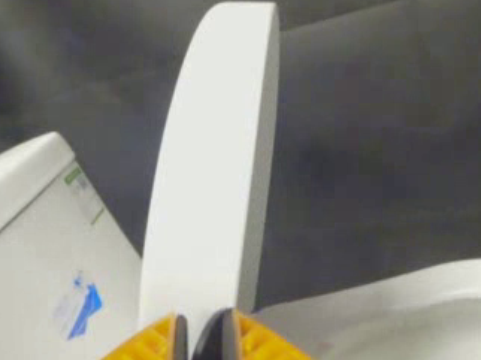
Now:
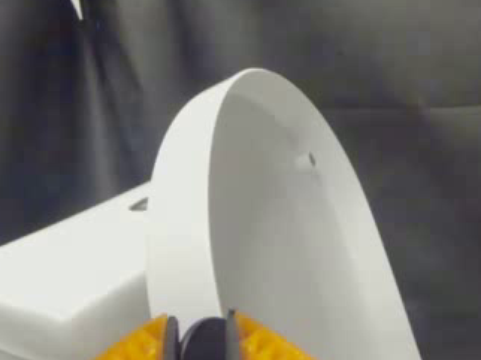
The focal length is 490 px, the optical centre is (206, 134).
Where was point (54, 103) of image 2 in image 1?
out of view
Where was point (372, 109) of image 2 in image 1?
[150, 70]
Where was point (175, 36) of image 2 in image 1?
out of view
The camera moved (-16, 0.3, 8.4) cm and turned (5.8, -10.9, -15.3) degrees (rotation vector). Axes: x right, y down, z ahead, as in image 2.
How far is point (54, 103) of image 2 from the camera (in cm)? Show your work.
Same point in image 1: out of view, so can't triangulate
Depth by eye: about 60.0 cm
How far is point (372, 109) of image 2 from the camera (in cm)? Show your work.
Same point in image 1: (150, 70)
Lens distortion: too large to triangulate
Depth by eye: about 67.5 cm
